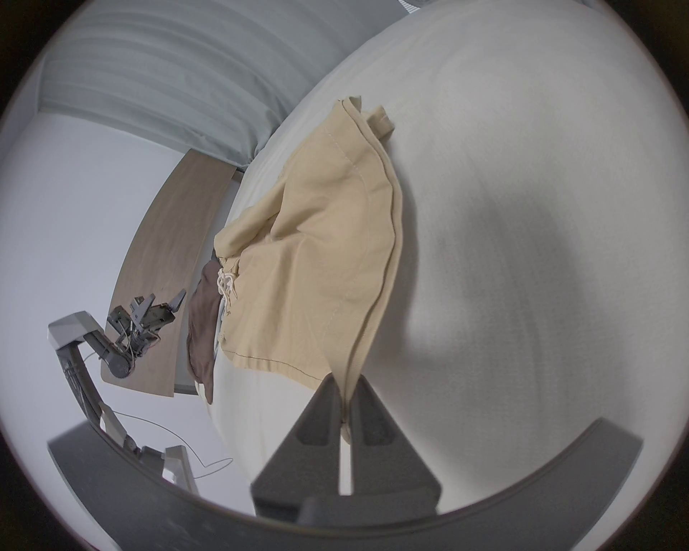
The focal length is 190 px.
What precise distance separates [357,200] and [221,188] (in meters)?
1.359

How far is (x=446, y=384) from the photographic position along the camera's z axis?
0.073 metres

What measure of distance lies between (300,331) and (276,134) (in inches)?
44.02

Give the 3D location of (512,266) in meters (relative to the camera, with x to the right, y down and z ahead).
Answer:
(0.075, -0.004, 0.065)

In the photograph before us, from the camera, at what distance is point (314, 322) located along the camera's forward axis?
0.459 feet

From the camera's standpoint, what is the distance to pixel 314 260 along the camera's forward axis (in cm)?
15.7

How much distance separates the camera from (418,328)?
0.093m

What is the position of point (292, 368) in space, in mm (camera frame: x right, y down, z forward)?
(-47, 84, 155)

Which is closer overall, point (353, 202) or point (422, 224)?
point (422, 224)

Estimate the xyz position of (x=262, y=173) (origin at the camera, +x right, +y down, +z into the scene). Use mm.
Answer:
(-297, -370, 588)

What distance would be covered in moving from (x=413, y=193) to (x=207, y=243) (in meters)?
1.182

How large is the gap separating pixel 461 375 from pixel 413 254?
0.069 meters

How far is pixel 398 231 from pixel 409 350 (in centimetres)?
6.4

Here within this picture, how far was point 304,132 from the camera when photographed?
0.382 metres

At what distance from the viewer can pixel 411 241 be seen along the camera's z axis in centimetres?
10.9

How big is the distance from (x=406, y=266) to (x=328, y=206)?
85 mm

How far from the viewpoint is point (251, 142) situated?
100.7 cm

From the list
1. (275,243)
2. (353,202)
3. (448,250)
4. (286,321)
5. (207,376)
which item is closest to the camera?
(448,250)

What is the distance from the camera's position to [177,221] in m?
0.812

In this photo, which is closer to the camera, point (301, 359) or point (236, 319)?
point (301, 359)

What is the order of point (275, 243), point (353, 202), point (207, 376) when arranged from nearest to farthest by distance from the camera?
point (353, 202)
point (275, 243)
point (207, 376)

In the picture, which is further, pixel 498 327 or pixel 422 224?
pixel 422 224

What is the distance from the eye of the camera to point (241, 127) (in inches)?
35.31
